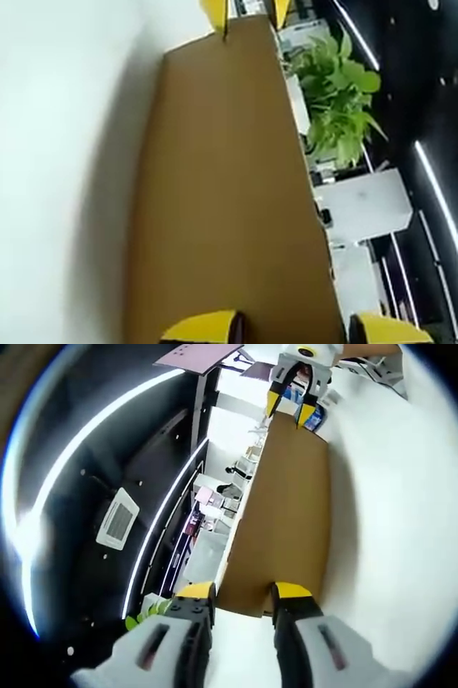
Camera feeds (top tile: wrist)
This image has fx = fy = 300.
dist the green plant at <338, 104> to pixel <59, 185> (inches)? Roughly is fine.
27
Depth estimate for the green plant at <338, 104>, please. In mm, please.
705
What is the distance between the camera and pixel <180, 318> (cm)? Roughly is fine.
13
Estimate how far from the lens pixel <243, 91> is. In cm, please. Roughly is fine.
20
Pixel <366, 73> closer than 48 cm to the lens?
no
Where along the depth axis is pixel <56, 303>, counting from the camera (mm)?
108
